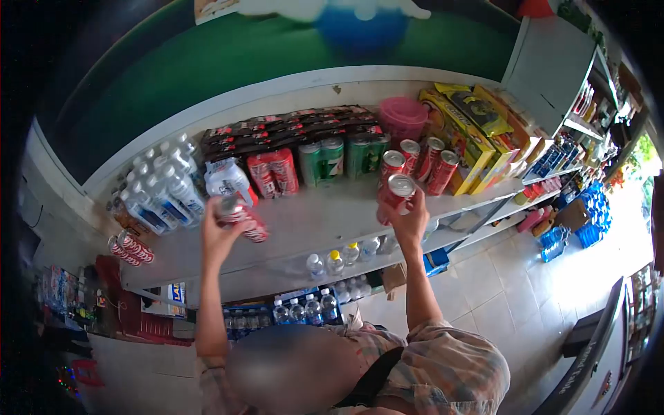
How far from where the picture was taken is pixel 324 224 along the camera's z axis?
54.5 centimetres

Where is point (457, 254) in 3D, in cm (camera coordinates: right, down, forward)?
(93.7, 26.6, 154.5)

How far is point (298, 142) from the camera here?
484 millimetres

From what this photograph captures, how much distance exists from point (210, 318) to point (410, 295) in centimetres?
38.9

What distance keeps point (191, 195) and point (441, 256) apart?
1387 millimetres

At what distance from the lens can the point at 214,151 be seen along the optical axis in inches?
17.47

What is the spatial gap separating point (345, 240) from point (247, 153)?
0.332m

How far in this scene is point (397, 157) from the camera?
476 millimetres

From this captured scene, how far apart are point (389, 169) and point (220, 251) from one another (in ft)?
1.323

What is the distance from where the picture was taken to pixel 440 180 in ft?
1.756

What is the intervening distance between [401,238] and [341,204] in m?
0.212

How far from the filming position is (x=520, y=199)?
4.091ft

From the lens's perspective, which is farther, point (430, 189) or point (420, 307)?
point (430, 189)

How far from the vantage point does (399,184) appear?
387mm

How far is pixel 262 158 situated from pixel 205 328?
395 mm

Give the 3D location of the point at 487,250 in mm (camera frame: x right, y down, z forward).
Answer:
(1264, 244, 1531)

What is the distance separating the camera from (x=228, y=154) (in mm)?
448

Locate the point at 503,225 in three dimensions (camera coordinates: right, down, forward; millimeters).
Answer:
(1453, 33, 1525)

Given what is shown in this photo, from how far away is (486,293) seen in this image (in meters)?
1.379
